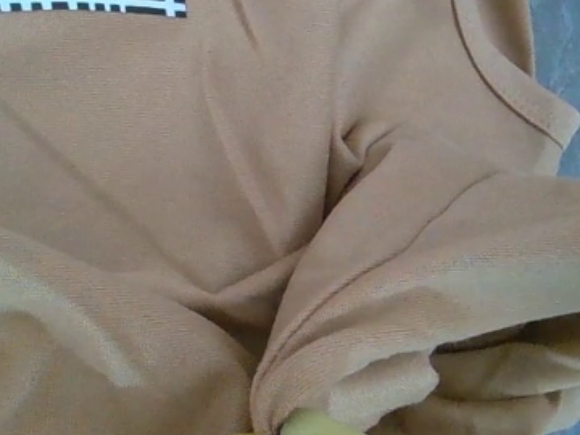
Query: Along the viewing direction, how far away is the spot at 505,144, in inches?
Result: 8.3
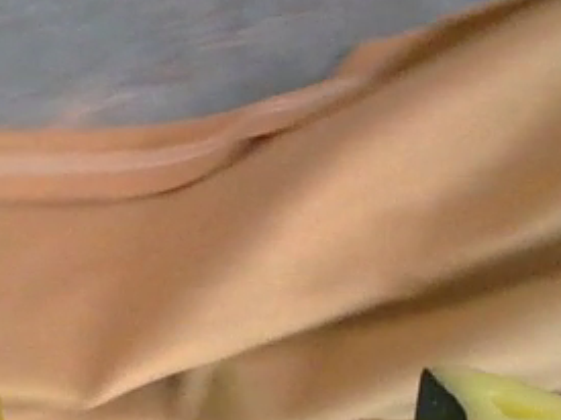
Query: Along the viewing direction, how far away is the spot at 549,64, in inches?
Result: 7.1
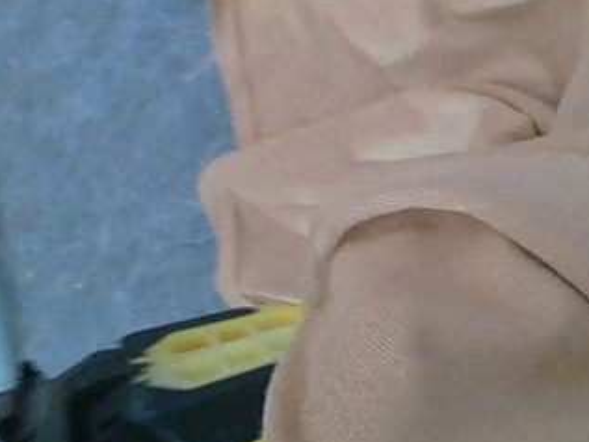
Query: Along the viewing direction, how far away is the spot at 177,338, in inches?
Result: 7.8
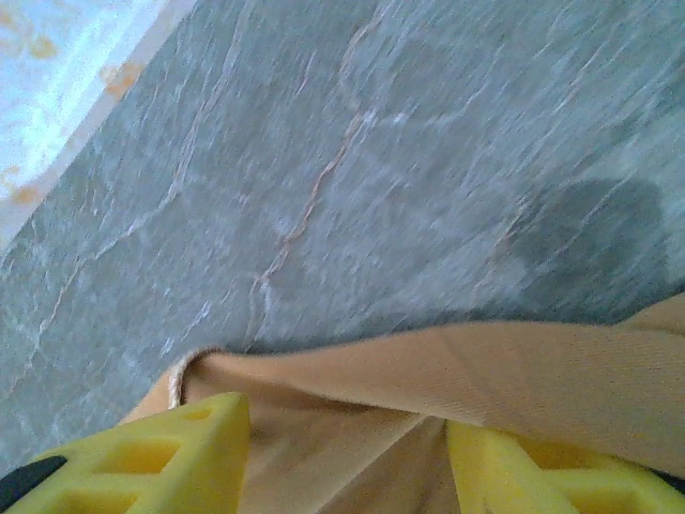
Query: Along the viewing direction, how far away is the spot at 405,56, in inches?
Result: 3.8
